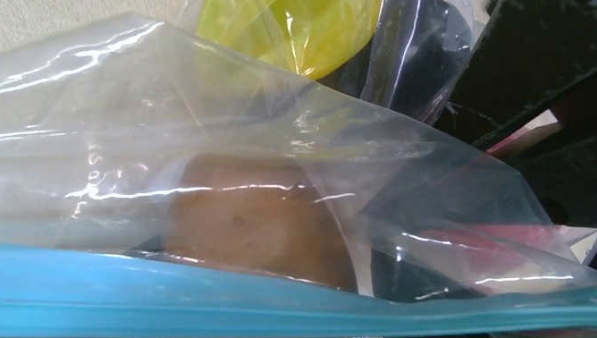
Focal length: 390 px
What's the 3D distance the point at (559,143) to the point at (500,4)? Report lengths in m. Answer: ~0.029 m
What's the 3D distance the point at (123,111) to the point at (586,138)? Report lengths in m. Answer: ~0.150 m
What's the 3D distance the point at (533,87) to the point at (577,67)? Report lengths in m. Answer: ~0.010 m
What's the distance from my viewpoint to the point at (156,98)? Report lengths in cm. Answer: ~16.1 cm
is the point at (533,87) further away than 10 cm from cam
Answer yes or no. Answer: No
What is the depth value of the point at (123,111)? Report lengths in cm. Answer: ~15.5 cm
